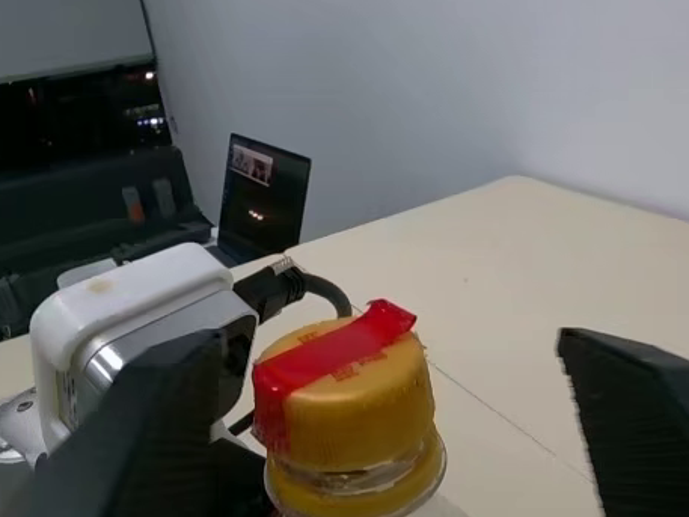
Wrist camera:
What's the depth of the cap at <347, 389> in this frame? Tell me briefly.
Close to 8.3cm.
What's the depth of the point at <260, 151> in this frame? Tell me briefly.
Close to 104.4cm.
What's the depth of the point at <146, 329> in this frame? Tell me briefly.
Close to 13.6cm.
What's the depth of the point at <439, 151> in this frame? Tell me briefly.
Close to 98.9cm.
